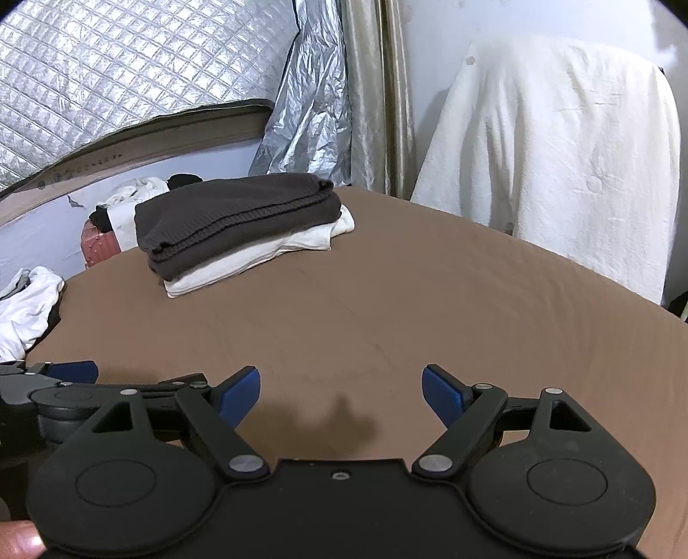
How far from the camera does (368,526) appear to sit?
41 millimetres

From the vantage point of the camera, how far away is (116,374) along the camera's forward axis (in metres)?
0.320

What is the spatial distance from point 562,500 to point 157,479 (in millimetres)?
76

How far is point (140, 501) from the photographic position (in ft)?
0.127

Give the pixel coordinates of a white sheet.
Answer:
[558, 150]

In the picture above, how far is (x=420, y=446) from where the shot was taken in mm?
246

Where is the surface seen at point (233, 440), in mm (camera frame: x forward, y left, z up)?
(62, 22, -32)

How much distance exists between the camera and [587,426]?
2.32 inches

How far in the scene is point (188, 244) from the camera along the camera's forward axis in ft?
1.344

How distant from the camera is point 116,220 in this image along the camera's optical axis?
62.5 centimetres

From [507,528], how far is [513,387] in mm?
308

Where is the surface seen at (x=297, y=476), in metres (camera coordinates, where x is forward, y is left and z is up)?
(0.053, 0.007, -0.034)

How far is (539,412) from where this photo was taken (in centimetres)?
6.9

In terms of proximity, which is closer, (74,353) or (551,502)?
(551,502)

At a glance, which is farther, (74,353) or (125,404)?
(74,353)

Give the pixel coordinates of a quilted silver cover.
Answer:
[108,77]

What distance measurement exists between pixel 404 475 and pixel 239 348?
1.104 ft
